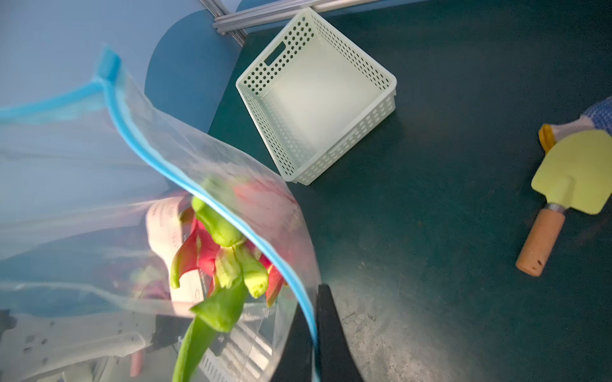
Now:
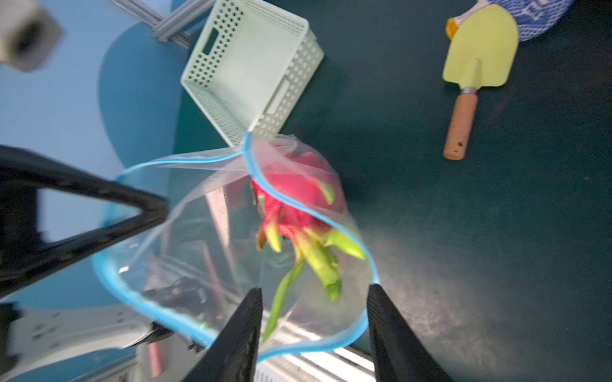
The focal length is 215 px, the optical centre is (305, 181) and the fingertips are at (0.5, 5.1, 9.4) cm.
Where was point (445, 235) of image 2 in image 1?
[499, 347]
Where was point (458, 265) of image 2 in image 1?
out of view
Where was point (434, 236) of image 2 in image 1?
[486, 344]
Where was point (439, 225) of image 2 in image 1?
[493, 333]
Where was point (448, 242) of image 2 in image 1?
[501, 356]
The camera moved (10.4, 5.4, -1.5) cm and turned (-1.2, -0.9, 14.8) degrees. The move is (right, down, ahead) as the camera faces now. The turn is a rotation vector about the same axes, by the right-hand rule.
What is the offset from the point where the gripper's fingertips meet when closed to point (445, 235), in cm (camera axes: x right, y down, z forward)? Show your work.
In image 1: (499, 347)
Lens distortion: small
With the camera's turn undone = (499, 347) rotated by (1.2, 0.9, -14.8) degrees = (538, 287)
Parallax in x = 538 - 445 = 93 px
Pixels from centre = 538 - 305 = 233 px
Depth = (focal length × move right - pixels from centre × move ahead) / parallax = (215 × 10.4 - 233 × (-1.5)) / 93 = (2236 - (-349.5)) / 93 = 2585.5 / 93 = 27.8 cm
Right of the camera ≈ 18.2 cm
Down from the camera ≈ 6.5 cm
From the fingertips = (right, down, depth) - fingertips = (18.2, 6.5, 27.8) - (0.5, 5.1, 9.4) = (17.7, 1.4, 18.4) cm
Between the fingers? no
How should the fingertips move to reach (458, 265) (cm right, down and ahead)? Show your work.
In image 1: out of view, so can't triangulate
Estimated depth ≈ 27.3 cm
Right of the camera ≈ 19.5 cm
Down from the camera ≈ 10.0 cm
From the fingertips = (right, down, depth) - fingertips = (19.5, 10.0, 27.3) - (0.5, 5.1, 9.4) = (19.0, 4.9, 17.9) cm
Between the fingers? no
